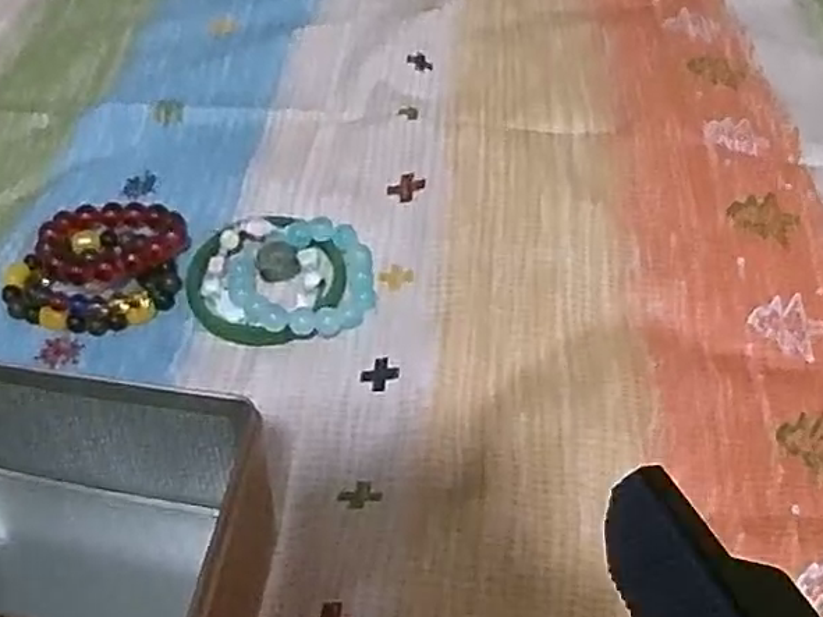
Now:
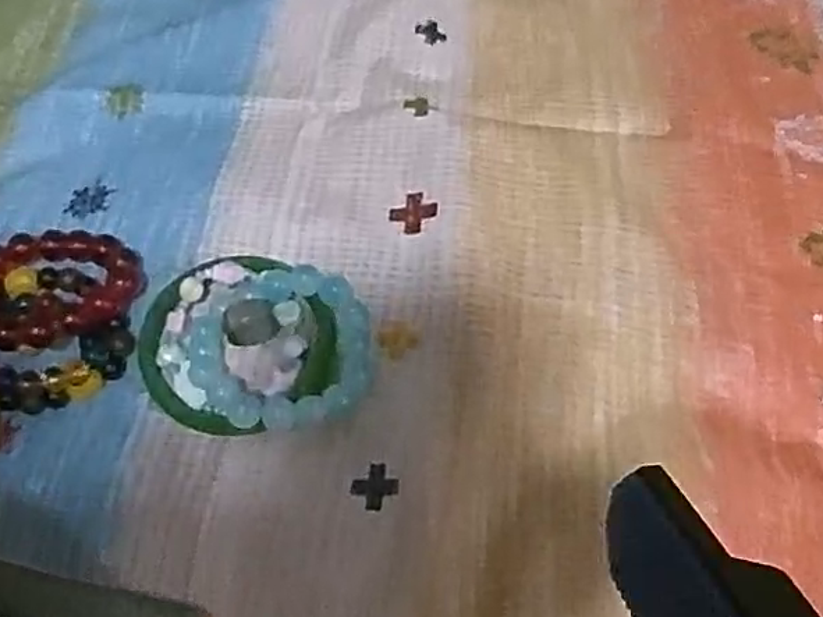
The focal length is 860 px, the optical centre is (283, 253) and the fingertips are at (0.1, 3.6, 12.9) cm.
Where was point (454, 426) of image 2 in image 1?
[442, 337]
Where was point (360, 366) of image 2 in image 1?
[366, 291]
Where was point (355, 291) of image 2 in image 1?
[361, 239]
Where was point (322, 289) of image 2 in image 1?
[335, 235]
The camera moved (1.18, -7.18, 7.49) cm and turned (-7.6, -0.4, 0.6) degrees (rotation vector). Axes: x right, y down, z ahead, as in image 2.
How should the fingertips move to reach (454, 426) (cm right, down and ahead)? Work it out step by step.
Match in image 1: (442, 337)
Lens distortion: small
Without the rotation = (442, 337) rotated by (7.6, 0.4, -0.6) degrees = (448, 221)
Shift in y = 221 - 426 = -205 px
Pixels from centre = 221 - 253 = -32 px
Depth = (focal length · move down - pixels from centre · move ahead) / shift = (860 · (-7.18) - (-32) · 7.49) / (-205) = (-6174.8 - (-239.68)) / (-205) = -5935.12 / (-205) = 29.0 cm
Right of the camera ≈ 5.9 cm
Down from the camera ≈ 6.0 cm
From the fingertips = (right, down, depth) - fingertips = (5.9, 6.0, 29.0) - (0.1, 3.6, 12.9) = (5.8, 2.4, 16.1) cm
Between the fingers? no
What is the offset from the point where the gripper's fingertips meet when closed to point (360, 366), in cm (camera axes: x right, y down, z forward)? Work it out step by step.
Match in image 1: (366, 291)
Lens distortion: small
Without the rotation = (366, 291) rotated by (7.6, 0.4, -0.6) degrees = (372, 176)
Shift in y = 176 - 366 = -190 px
Pixels from centre = 176 - 253 = -77 px
Depth = (focal length · move down - pixels from centre · move ahead) / shift = (860 · (-7.18) - (-77) · 7.49) / (-190) = (-6174.8 - (-576.73)) / (-190) = -5598.07 / (-190) = 29.5 cm
Right of the camera = (x - centre x) · depth / focal length = (360 - 283) · 29.5 / 860 = 2.6 cm
Down from the camera = (y - centre y) · depth / focal length = (366 - 253) · 29.5 / 860 = 3.9 cm
From the fingertips = (right, down, depth) - fingertips = (2.6, 3.9, 29.5) - (0.1, 3.6, 12.9) = (2.5, 0.3, 16.6) cm
Between the fingers? no
